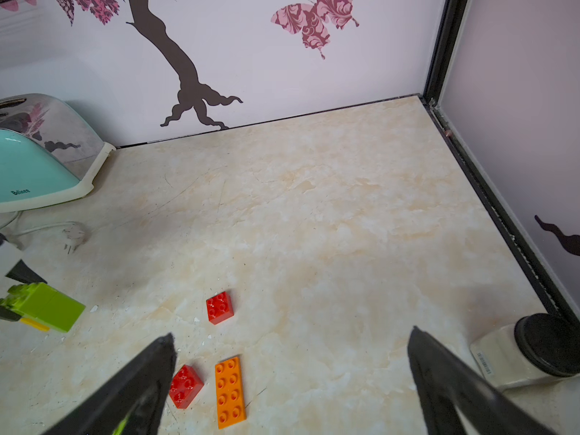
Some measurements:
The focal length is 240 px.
[INFO] the small green brick at pixel <34, 301> lateral side: Left.
[INFO] gripper-frame offset to the small red brick at pixel <186, 384>: 13.2 cm left, 23.3 cm down, 11.9 cm forward.
[INFO] the small green brick at pixel <34, 301> z-depth: 27.7 cm.
